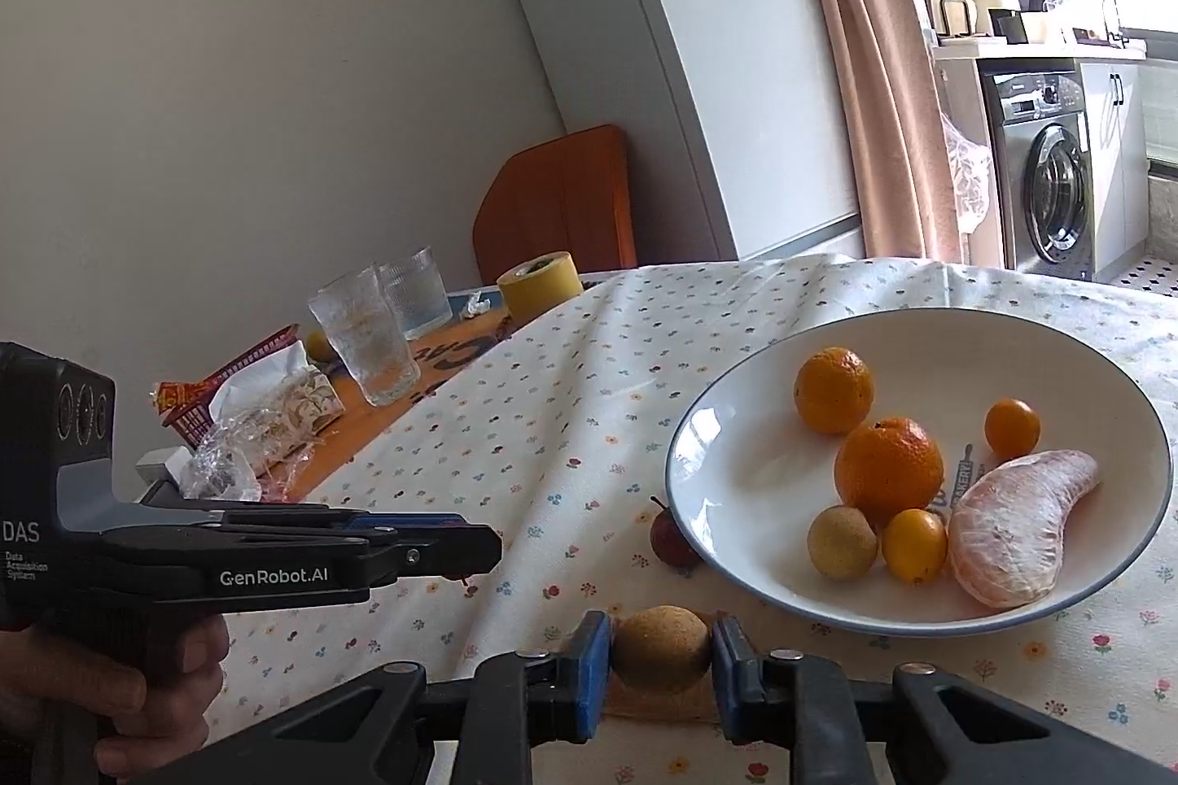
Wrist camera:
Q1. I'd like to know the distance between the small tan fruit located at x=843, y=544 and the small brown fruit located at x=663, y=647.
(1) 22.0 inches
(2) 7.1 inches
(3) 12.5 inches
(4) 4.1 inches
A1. 4

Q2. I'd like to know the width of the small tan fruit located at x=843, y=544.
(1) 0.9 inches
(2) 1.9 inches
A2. 1

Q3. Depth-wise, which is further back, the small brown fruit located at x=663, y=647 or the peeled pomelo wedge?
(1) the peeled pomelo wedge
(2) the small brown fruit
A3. 1

